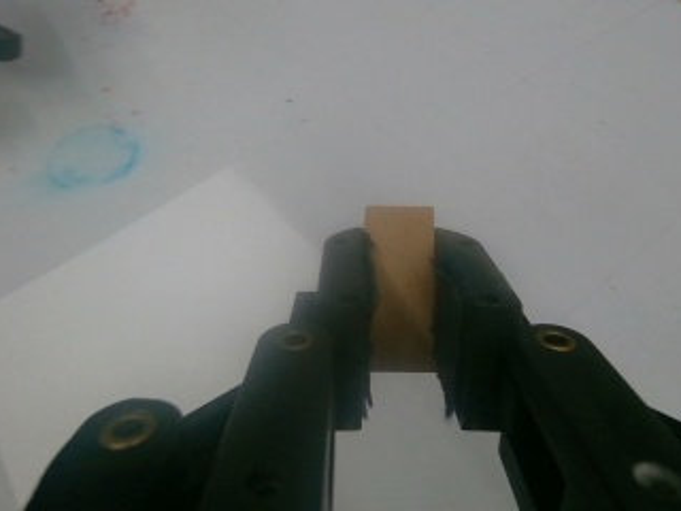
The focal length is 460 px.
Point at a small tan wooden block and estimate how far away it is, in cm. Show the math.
Position in the image: (399, 282)
Opposite edges: (400, 207), (400, 371)
Size in the image = 371 - 207 = 164 px
Physical size ≈ 3.8 cm
Distance from the camera = focal length · physical size / size in the image = 460 · 3.8 / 164 = 10.7 cm
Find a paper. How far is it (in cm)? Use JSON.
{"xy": [124, 320], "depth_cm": 20.5}
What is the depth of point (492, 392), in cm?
8.1
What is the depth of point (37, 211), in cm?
23.3
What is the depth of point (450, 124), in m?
0.264
